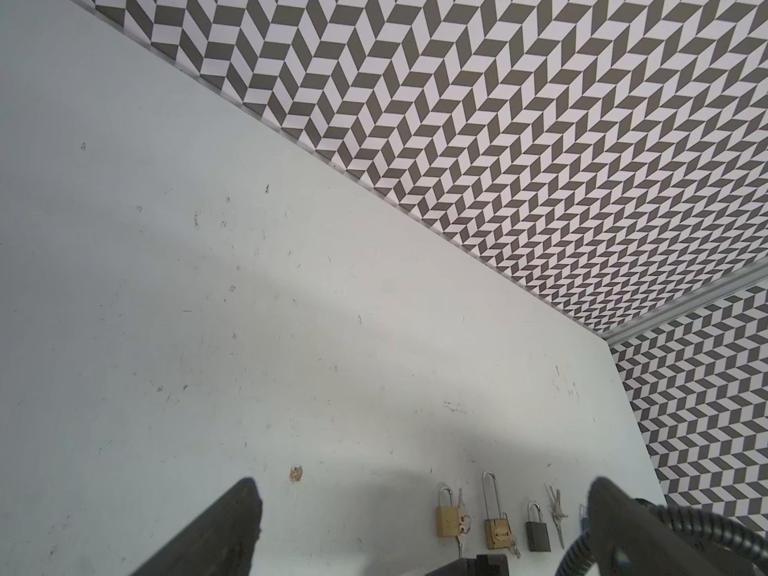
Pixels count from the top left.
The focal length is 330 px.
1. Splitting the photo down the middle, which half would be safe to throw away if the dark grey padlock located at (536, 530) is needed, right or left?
left
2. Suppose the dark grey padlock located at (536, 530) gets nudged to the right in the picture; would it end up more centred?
no
